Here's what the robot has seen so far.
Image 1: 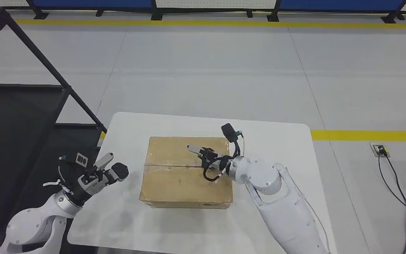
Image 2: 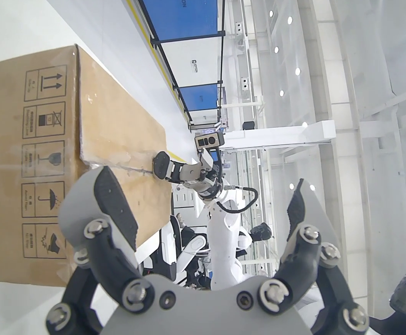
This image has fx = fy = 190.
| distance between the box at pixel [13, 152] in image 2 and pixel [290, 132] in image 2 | 6.58 m |
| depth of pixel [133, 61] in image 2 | 2.20 m |
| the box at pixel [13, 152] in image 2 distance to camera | 0.17 m |
